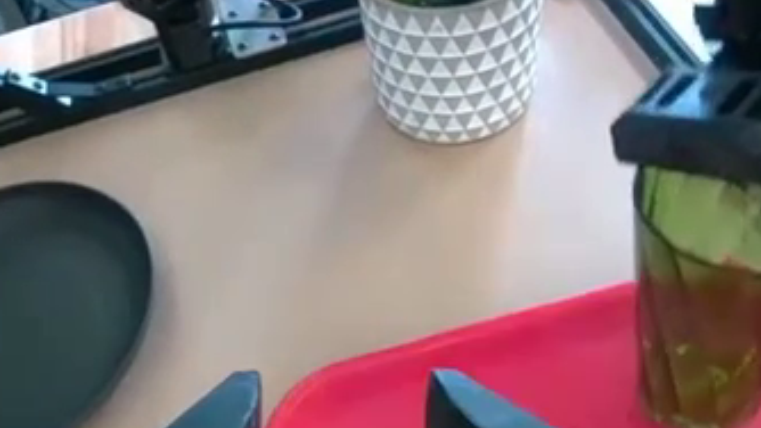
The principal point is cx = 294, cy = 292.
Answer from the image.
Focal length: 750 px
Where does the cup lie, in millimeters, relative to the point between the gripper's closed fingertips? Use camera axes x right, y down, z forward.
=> [175, -21, 181]
